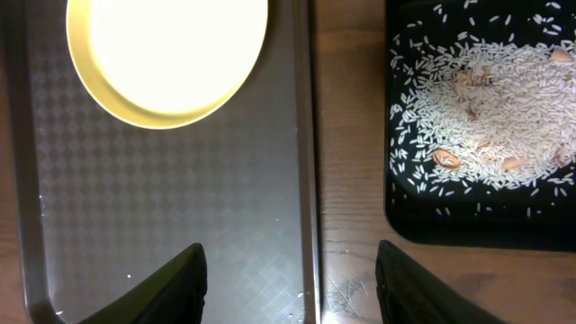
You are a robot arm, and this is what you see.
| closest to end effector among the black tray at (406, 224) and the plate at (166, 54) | black tray |
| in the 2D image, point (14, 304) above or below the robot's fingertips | below |
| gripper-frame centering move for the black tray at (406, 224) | 3.7 inches right, then 2.7 inches down |
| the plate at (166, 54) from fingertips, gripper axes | 4.2 inches left, then 2.0 inches up, then 8.0 inches forward |
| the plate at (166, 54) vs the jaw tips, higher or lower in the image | higher |
